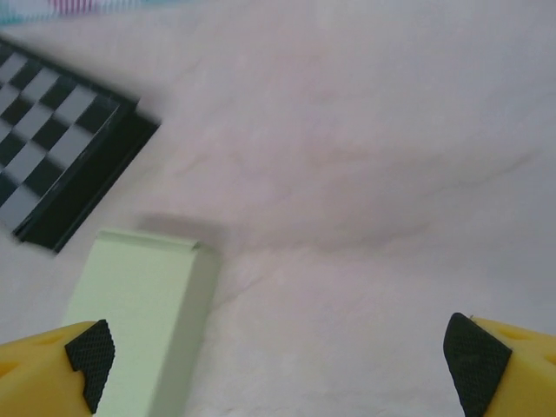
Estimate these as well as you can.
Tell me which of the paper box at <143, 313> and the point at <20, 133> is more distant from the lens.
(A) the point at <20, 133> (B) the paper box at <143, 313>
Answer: A
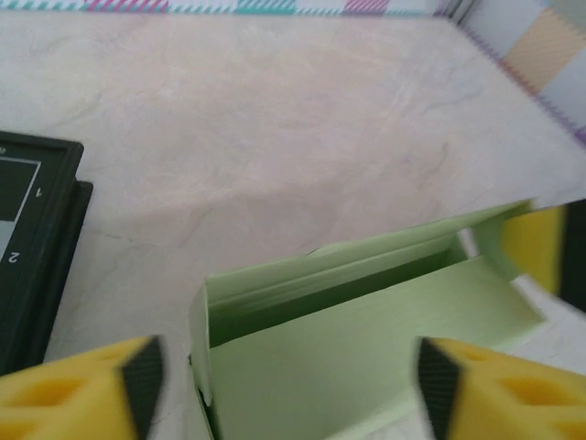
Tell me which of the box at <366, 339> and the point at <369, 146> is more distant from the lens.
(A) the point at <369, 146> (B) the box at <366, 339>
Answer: A
